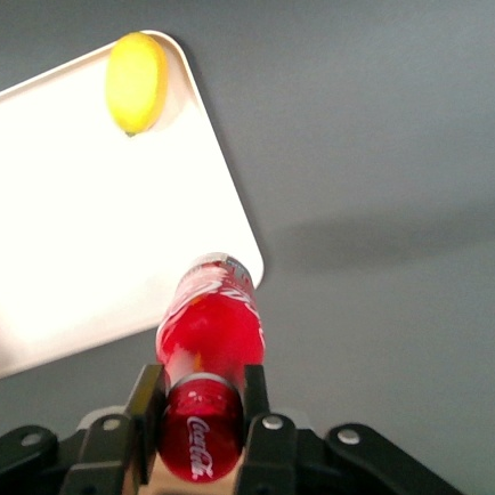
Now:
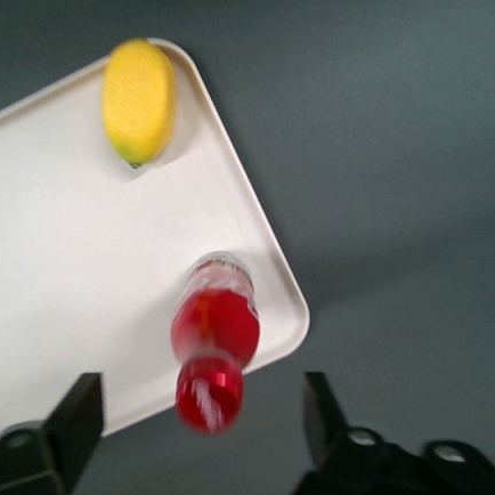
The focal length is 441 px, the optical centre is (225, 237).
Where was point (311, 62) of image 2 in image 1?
[283, 57]
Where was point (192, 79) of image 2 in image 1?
[181, 65]
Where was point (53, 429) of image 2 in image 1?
on the gripper
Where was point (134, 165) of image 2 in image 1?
[129, 135]
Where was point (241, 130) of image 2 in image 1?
[220, 111]
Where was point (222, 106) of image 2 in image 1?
[206, 89]
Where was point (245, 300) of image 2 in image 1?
moved
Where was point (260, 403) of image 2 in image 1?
hidden
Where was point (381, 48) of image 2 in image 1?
[343, 50]
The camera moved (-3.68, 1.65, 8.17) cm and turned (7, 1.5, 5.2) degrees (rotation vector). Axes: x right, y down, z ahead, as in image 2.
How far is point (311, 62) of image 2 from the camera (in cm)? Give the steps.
In image 1: (283, 57)
Lens distortion: small
Corrected for the turn = (283, 57) rotated by (-7, -1.5, -5.2) degrees = (256, 114)
Disparity in x = 256 - 311 = -55 px
Pixels from centre = 256 - 225 = 31 px
Depth = (focal length * move right - pixels from centre * move ahead) / disparity = (441 * (-3.68) - 31 * 8.17) / (-55) = (-1622.88 - 253.27) / (-55) = -1876.15 / (-55) = 34.1 cm
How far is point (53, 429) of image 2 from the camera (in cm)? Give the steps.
In image 1: it moves with the camera, so can't triangulate
Estimated depth ≈ 11.1 cm
